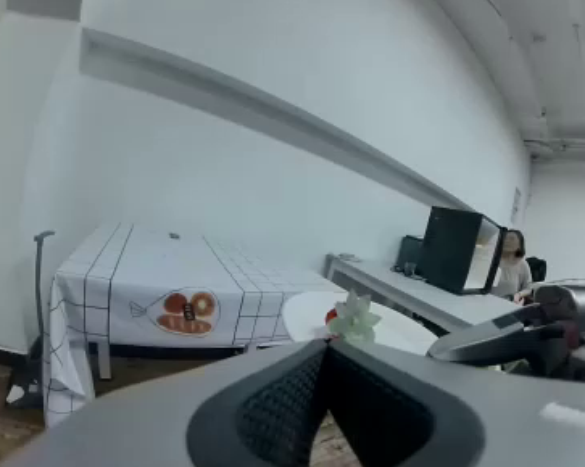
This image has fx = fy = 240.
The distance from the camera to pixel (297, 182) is 39.9 in.
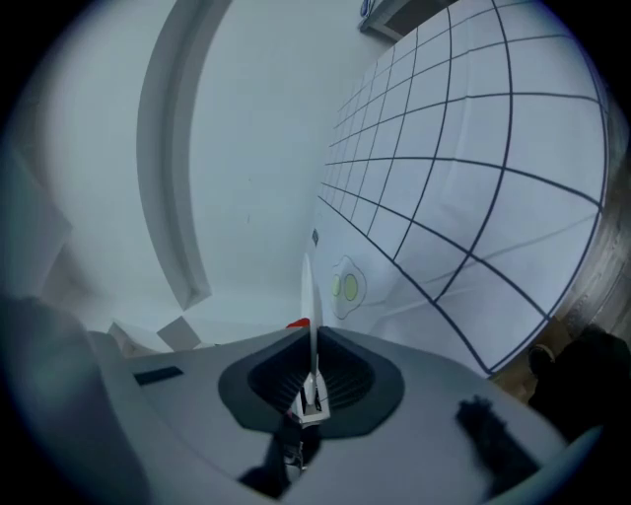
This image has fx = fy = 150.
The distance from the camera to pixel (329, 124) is 15.1 in.
